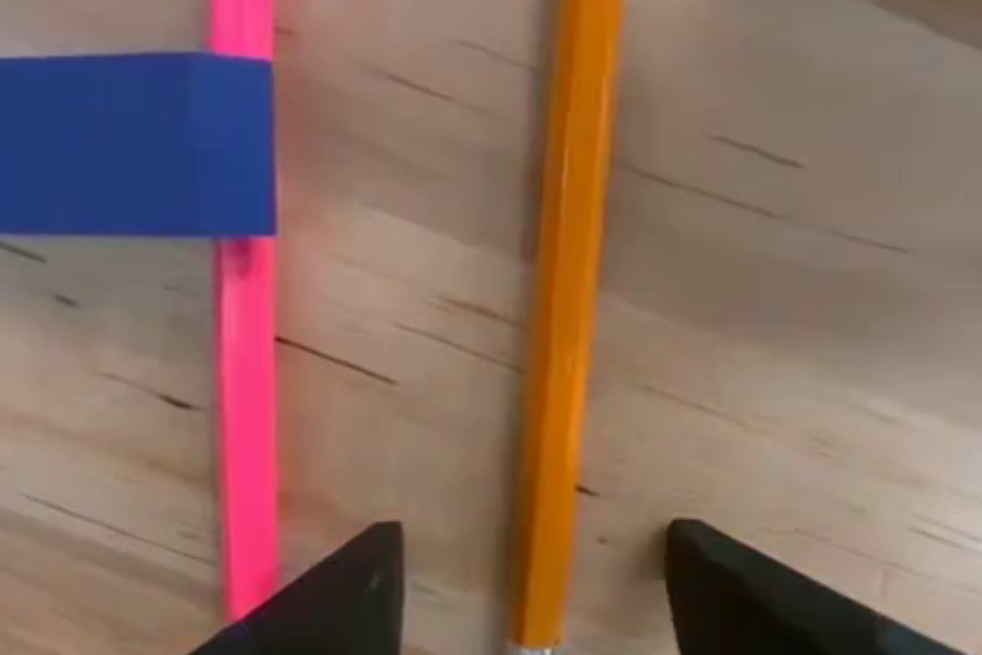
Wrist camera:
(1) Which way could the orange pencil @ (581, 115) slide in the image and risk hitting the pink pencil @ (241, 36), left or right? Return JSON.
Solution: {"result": "left"}
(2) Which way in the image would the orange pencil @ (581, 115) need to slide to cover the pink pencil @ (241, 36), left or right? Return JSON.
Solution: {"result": "left"}
